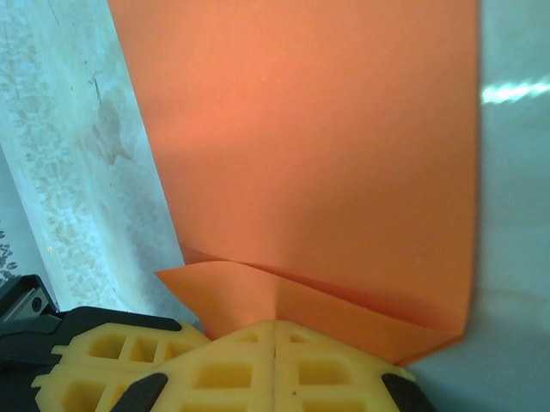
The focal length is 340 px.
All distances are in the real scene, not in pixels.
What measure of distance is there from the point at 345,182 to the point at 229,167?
36 mm

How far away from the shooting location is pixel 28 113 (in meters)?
0.270

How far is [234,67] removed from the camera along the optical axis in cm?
7.7

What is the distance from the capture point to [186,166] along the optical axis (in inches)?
4.11

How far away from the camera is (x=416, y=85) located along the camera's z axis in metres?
0.049

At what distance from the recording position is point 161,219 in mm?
133

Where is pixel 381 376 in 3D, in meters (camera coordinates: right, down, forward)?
(0.020, 0.031, 0.062)

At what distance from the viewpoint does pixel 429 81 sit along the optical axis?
48 mm

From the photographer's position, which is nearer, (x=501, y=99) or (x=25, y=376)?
(x=501, y=99)

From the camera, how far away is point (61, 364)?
0.331ft

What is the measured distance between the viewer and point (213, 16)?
0.077 meters

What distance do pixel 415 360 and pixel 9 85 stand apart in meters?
0.382

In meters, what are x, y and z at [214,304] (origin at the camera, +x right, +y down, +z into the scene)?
(-0.021, 0.033, 0.117)

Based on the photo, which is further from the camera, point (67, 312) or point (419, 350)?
point (67, 312)

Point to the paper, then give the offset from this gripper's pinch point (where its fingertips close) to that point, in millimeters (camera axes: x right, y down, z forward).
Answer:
[309,154], offset (6, -46, -26)

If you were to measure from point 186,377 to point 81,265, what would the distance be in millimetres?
284

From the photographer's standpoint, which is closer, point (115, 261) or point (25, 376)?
point (25, 376)

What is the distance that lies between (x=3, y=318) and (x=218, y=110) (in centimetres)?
11.1
